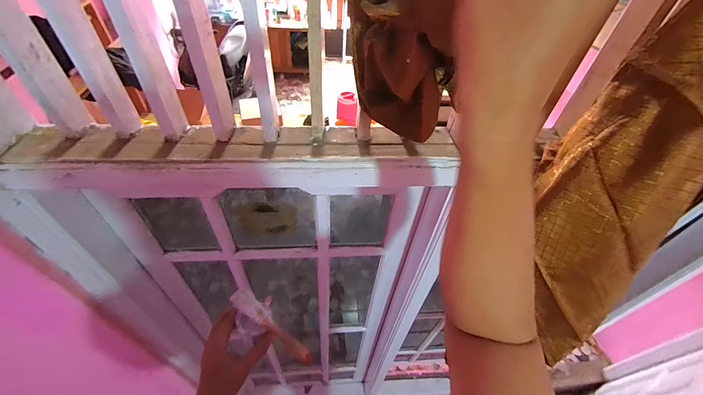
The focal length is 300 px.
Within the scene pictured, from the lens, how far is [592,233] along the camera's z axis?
0.324 meters

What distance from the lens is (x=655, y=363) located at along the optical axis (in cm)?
150.2

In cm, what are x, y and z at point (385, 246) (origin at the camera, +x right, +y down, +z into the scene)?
(7.9, 11.3, 69.1)

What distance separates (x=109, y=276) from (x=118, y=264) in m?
0.038

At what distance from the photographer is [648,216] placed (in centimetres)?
29.4

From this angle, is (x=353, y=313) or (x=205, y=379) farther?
(x=353, y=313)

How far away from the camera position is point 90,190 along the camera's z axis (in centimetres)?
47.6

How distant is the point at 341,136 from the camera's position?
17.48 inches

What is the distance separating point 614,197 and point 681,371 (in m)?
1.714

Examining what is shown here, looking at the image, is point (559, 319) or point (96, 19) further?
point (559, 319)

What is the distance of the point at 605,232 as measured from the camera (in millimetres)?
317

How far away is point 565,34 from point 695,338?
6.855 feet

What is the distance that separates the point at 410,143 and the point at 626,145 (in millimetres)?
235

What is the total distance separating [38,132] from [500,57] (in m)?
0.579

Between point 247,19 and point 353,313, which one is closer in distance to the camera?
point 247,19

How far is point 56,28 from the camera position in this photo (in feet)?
1.036

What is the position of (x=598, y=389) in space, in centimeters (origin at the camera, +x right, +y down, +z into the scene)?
(152.3, 118.6, 183.7)

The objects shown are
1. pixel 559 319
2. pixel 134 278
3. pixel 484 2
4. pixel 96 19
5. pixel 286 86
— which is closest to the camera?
pixel 484 2

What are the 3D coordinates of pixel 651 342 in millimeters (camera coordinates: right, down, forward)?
(1712, 831, 1701)

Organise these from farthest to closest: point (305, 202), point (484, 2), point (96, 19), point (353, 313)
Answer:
point (353, 313)
point (305, 202)
point (96, 19)
point (484, 2)

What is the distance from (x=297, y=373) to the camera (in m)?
1.549

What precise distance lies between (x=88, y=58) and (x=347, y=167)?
1.092ft

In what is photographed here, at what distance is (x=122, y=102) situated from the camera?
0.392m
